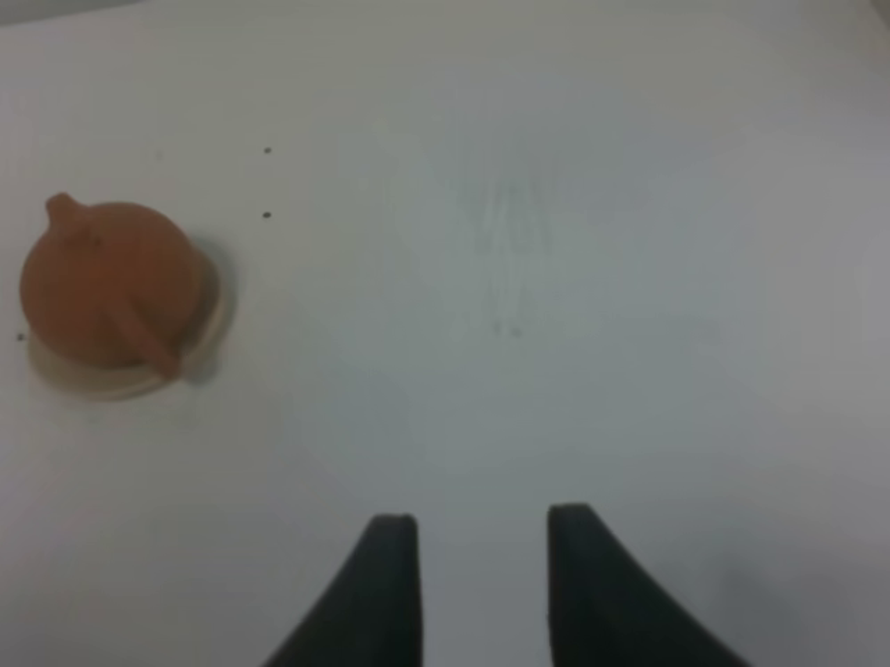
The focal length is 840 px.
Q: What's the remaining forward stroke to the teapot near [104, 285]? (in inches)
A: Along where the gripper points, the separation between its tips and the teapot near [104, 285] is 13 in.
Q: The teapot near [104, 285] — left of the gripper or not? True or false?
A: True.
